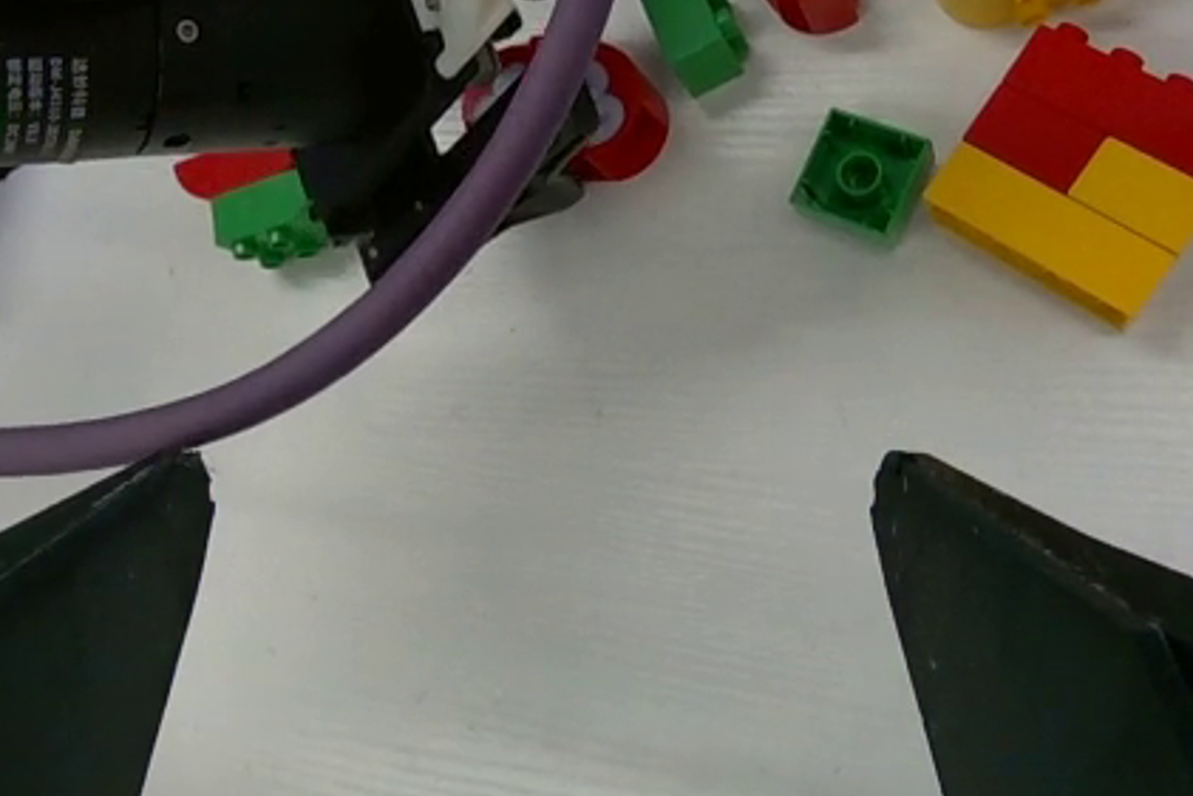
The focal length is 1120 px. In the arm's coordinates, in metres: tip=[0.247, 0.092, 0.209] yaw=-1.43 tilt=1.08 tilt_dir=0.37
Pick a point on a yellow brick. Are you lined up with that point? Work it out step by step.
Yellow brick: at (1089, 259)
Spot straight below the gripper: (813, 499)
Gap right in the picture ≈ 0.079 m
Gap up in the picture ≈ 0.060 m
Picture right, in the arm's axes = (cos(yaw), sin(yaw)) = (cos(-1.43), sin(-1.43)) = (0.140, -0.990)
Picture up, in the arm's axes = (-sin(yaw), cos(yaw)) = (0.990, 0.140)
Move = gap right × picture right + gap up × picture up = 0.079 × (0.140, -0.990) + 0.060 × (0.990, 0.140) = (0.070, -0.070) m
Target = tip + move = (0.247, 0.092) + (0.070, -0.070) = (0.317, 0.022) m
Length of the move = √(0.070² + (-0.070)²) = 0.099 m
Lined up (within 0.02 m)? 0.099 ≥ 0.02, so no
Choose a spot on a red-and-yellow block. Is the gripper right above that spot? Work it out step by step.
Red-and-yellow block: at (1095, 165)
Spot straight below the gripper: (813, 499)
Gap right in the picture ≈ 0.083 m
Gap up in the picture ≈ 0.086 m
Picture right, in the arm's axes = (cos(yaw), sin(yaw)) = (cos(-1.43), sin(-1.43)) = (0.140, -0.990)
Picture up, in the arm's axes = (-sin(yaw), cos(yaw)) = (0.990, 0.140)
Move = gap right × picture right + gap up × picture up = 0.083 × (0.140, -0.990) + 0.086 × (0.990, 0.140) = (0.097, -0.070) m
Target = tip + move = (0.247, 0.092) + (0.097, -0.070) = (0.344, 0.022) m
Length of the move = √(0.097² + (-0.070)²) = 0.120 m
Lined up (within 0.02 m)? 0.120 ≥ 0.02, so no
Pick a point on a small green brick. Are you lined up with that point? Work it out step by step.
Small green brick: at (868, 168)
Spot straight below the gripper: (813, 499)
Gap right in the picture ≈ 0.023 m
Gap up in the picture ≈ 0.098 m
Picture right, in the arm's axes = (cos(yaw), sin(yaw)) = (cos(-1.43), sin(-1.43)) = (0.140, -0.990)
Picture up, in the arm's axes = (-sin(yaw), cos(yaw)) = (0.990, 0.140)
Move = gap right × picture right + gap up × picture up = 0.023 × (0.140, -0.990) + 0.098 × (0.990, 0.140) = (0.100, -0.009) m
Target = tip + move = (0.247, 0.092) + (0.100, -0.009) = (0.347, 0.083) m
Length of the move = √(0.100² + (-0.009)²) = 0.100 m
Lined up (within 0.02 m)? 0.100 ≥ 0.02, so no
